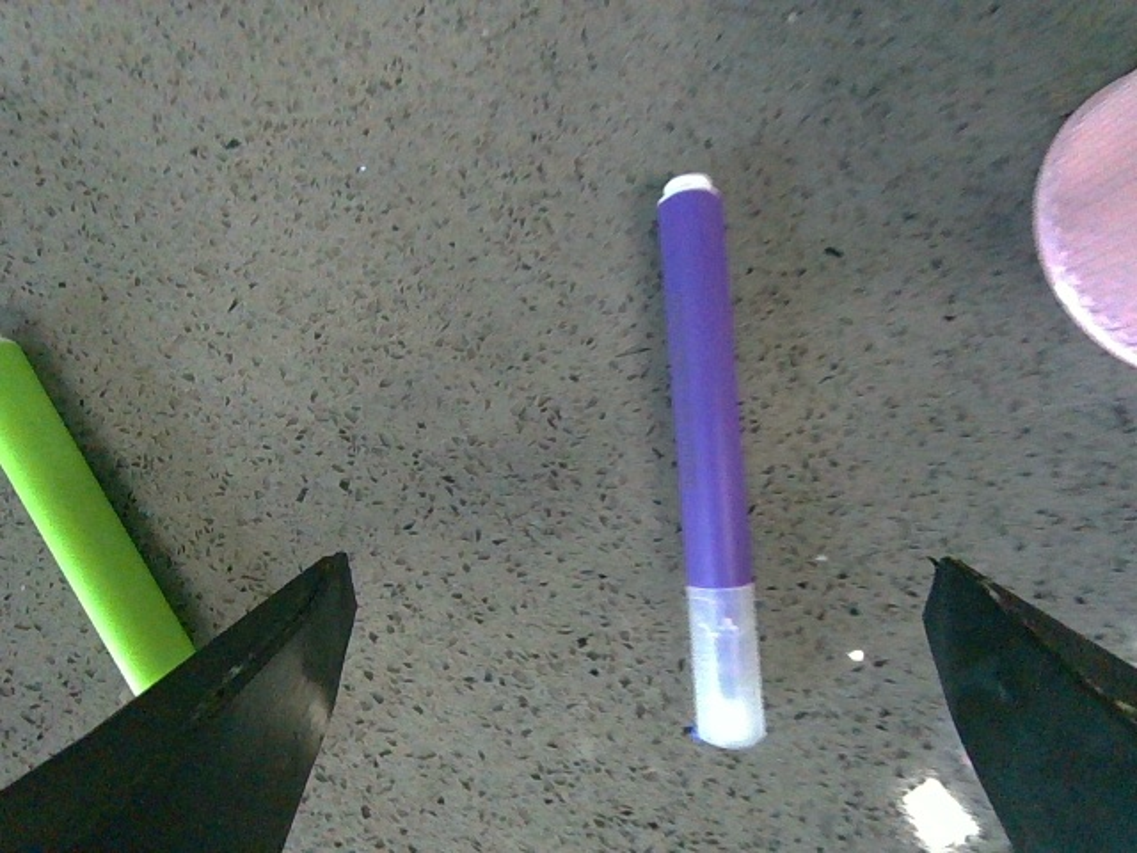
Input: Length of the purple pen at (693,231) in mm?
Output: 131
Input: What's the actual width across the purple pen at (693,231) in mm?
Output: 14
